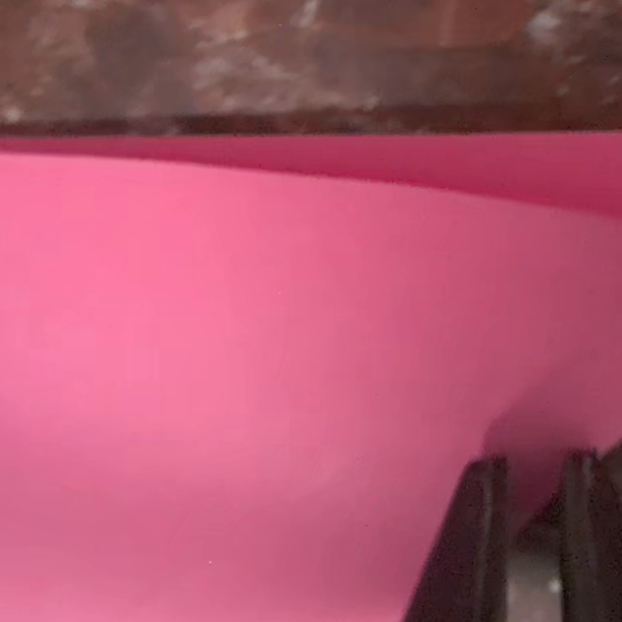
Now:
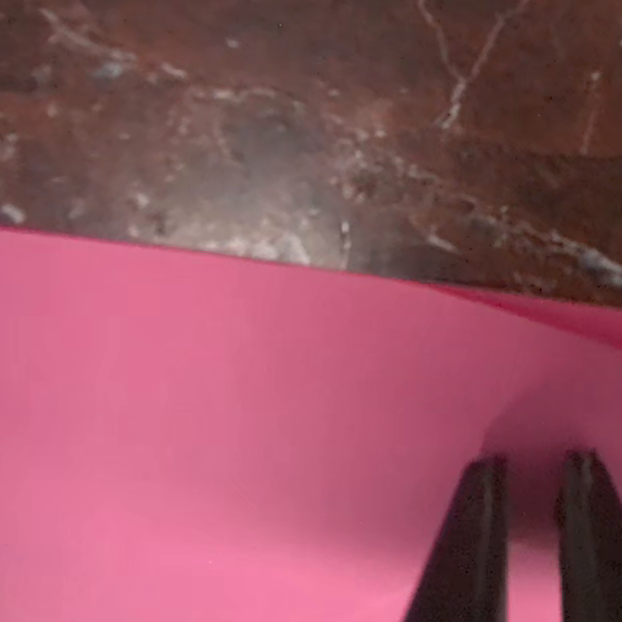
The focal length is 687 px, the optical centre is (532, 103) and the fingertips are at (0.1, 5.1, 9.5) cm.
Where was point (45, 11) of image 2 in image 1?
out of view
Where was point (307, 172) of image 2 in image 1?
[171, 78]
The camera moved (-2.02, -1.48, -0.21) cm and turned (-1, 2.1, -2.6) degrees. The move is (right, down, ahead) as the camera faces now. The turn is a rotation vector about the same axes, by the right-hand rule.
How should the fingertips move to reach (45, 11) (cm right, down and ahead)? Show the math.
Same point in image 1: out of view, so can't triangulate
Depth ≈ 8.3 cm
Right of the camera = (x − centre x) × depth / focal length = (45 − 532) × 8.3 / 687 = -5.9 cm
Down from the camera = (y − centre y) × depth / focal length = (11 − 103) × 8.3 / 687 = -1.1 cm
From the fingertips = (right, down, depth) − fingertips = (-5.9, -1.1, 8.3) − (0.1, 5.1, 9.5) = (-6.0, -6.2, -1.2) cm
Would closing now pinch that exact spot? no
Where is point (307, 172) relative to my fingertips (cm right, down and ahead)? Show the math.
Same point in image 1: (171, 78)
Lens distortion: small
Without the rotation = (171, 78) rotated by (1, -2.1, 2.6) degrees = (140, 48)
Shift in x = 140 − 307 = -167 px
Pixels from centre = 140 − 532 = -392 px
Depth = (focal length × move right − pixels from centre × move ahead) / shift = (687 × (-2.02) − (-392) × (-0.21)) / (-167) = (-1387.74 − 82.32) / (-167) = -1470.06 / (-167) = 8.8 cm
Right of the camera = (x − centre x) × depth / focal length = (307 − 532) × 8.8 / 687 = -2.9 cm
Down from the camera = (y − centre y) × depth / focal length = (172 − 103) × 8.8 / 687 = 0.9 cm
From the fingertips = (right, down, depth) − fingertips = (-2.9, 0.9, 8.8) − (0.1, 5.1, 9.5) = (-3.0, -4.2, -0.7) cm
Would closing now pinch that exact spot? no
